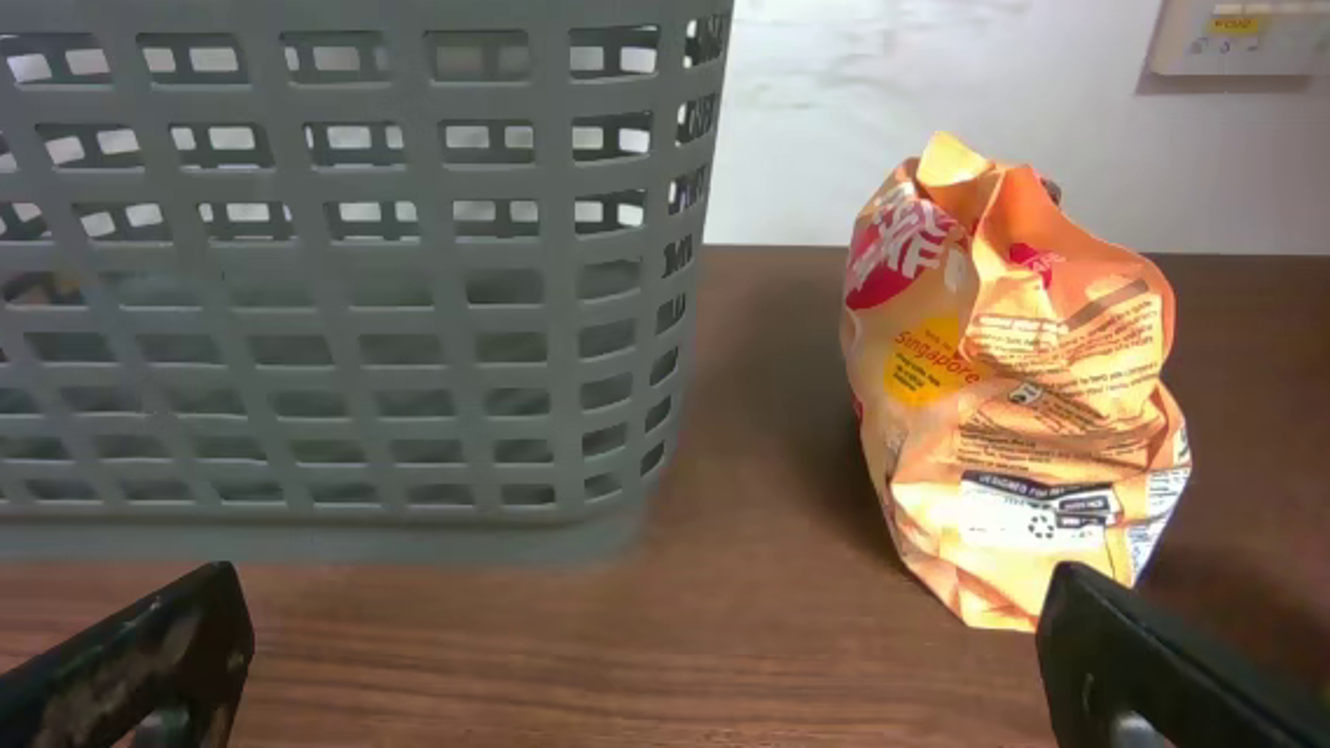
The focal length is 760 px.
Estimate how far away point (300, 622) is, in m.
0.296
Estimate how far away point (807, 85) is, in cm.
56.1
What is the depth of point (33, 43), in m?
0.191
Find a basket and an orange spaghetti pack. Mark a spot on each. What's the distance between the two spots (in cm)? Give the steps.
Basket: pixel (314, 132), depth ≈ 20.8 cm
Orange spaghetti pack: pixel (1003, 314), depth ≈ 24.8 cm
Gap in the image plane ≈ 21.4 cm
Depth gap = 24.8 − 20.8 = 4.0 cm
Straight-line distance = √(gap in the image plane² + depth gap²) = √(21.4² + 4.0²) = 21.8 cm
